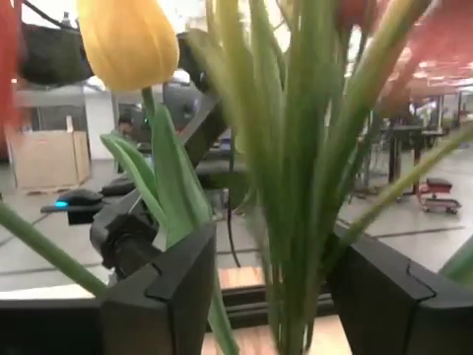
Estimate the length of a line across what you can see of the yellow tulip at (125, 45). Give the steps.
Actual size ≈ 3.3 cm
Endpoints: (85, 45), (177, 45)
Size in pixels = 177 − 85 = 92 px
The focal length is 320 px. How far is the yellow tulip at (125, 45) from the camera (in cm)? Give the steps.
Depth = focal length × actual size / size in pixels = 320 × 3.3 / 92 = 11.5 cm
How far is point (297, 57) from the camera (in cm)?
8.2
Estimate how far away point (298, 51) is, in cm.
8.2
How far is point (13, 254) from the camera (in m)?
2.853
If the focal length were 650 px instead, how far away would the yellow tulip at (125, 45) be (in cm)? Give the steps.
Depth = focal length × actual size / size in pixels = 650 × 3.3 / 92 = 23.3 cm
